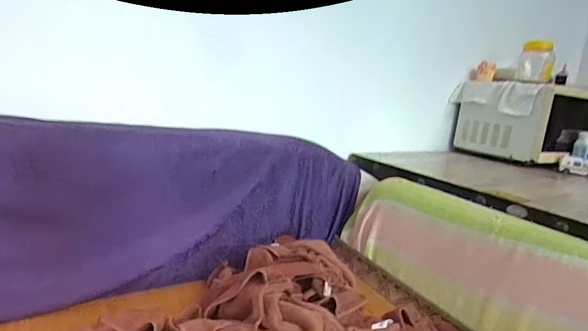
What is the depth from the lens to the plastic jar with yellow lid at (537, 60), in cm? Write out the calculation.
Edge pixels: (535, 39), (535, 82)
Real span parallel to the image plane ≈ 14.3 cm
Span in pixels = 82 - 39 = 43 px
Focal length ≈ 390 px
Depth = focal length * real span / span in pixels = 390 * 14.3 / 43 = 129.7 cm
